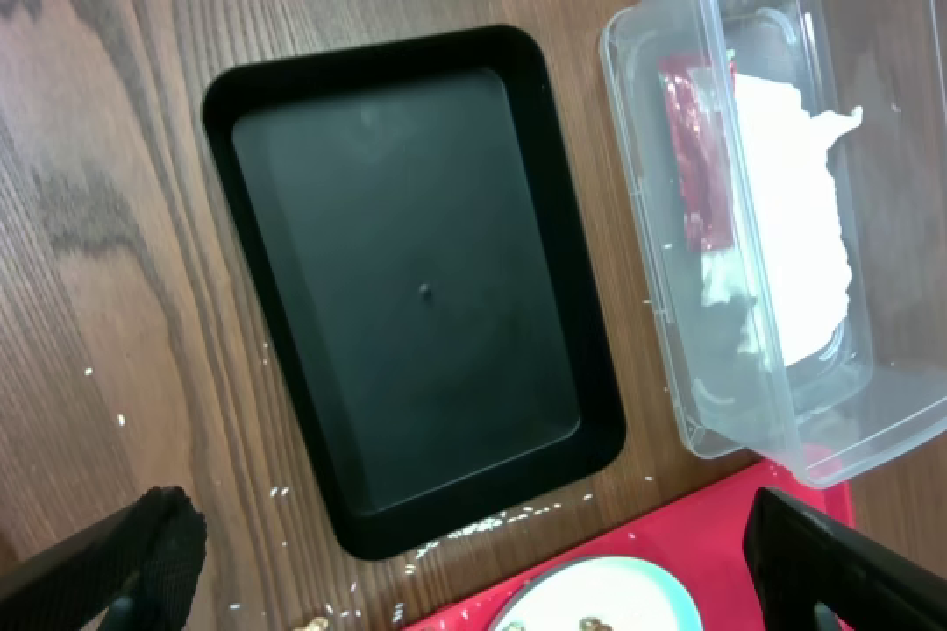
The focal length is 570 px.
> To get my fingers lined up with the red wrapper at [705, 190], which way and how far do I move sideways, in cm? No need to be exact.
16 cm right.
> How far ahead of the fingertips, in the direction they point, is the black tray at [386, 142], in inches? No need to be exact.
~11 in.
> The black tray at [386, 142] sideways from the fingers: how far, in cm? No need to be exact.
5 cm left.
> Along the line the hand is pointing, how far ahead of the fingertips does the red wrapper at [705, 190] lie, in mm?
~320 mm.
